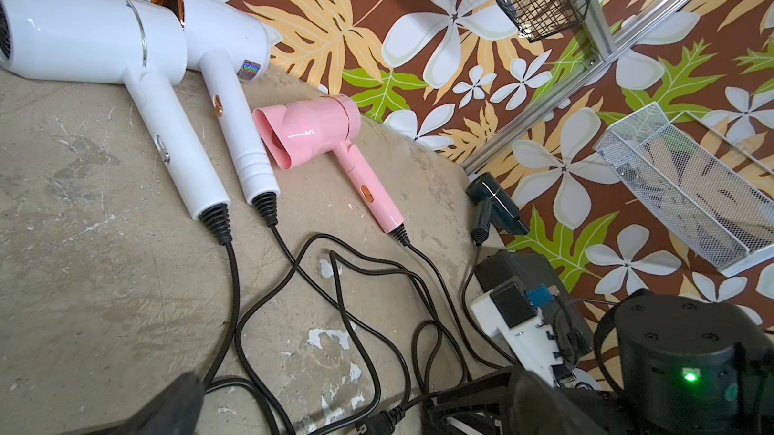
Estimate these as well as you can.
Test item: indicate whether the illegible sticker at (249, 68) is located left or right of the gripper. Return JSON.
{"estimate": "left"}

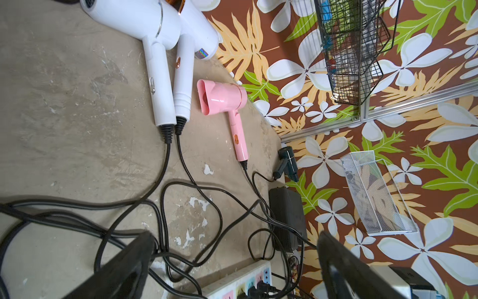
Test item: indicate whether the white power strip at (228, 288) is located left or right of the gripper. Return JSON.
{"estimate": "left"}

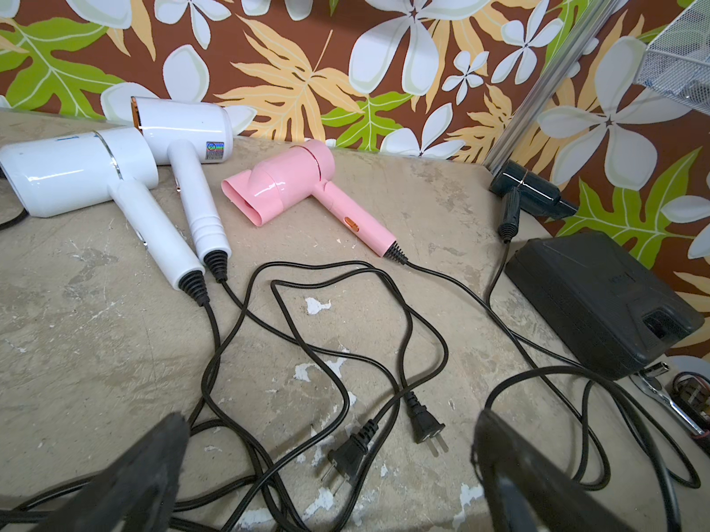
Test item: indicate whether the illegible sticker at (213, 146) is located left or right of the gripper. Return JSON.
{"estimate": "left"}

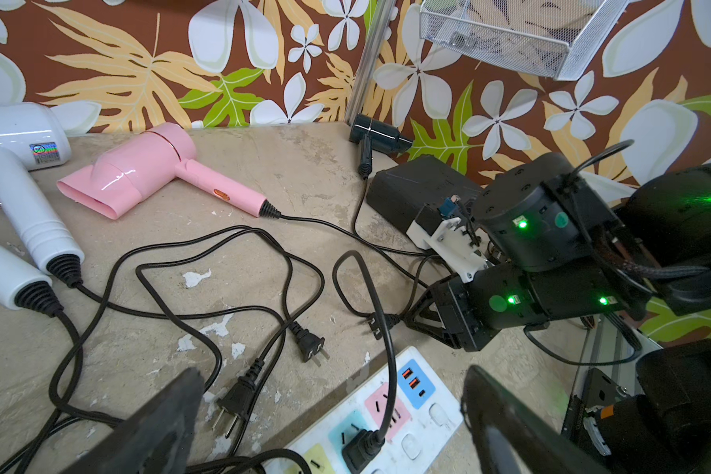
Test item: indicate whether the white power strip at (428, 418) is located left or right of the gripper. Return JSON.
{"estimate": "right"}

